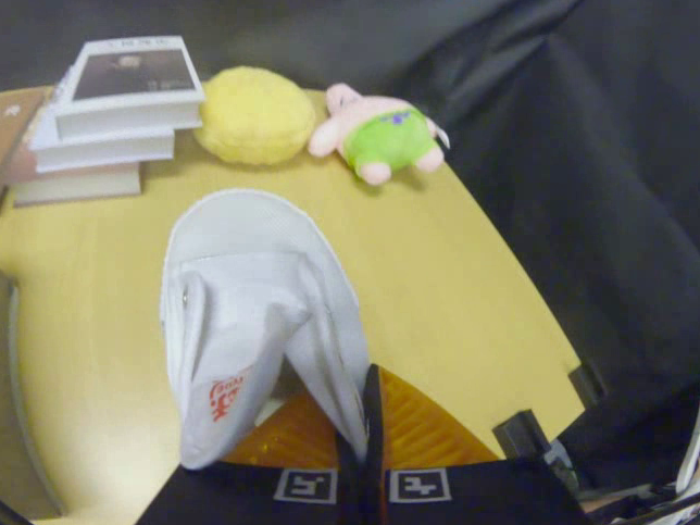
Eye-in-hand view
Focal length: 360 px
Guess how far the yellow table at pixel (424, 269) is from the lens. Answer in a sentence.
It's about 0.444 meters away.
Is it the yellow plush at pixel (252, 115) or the spot at (526, 26) that's farther from the camera? Tell me briefly.
Probably the spot at (526, 26).
Find the distance between the spot at (357, 29) and the camera. Tell me briefly.
Close to 0.646 meters.
Find the depth of the spot at (457, 196). Answer in a sentence.
I'd estimate 0.576 meters.
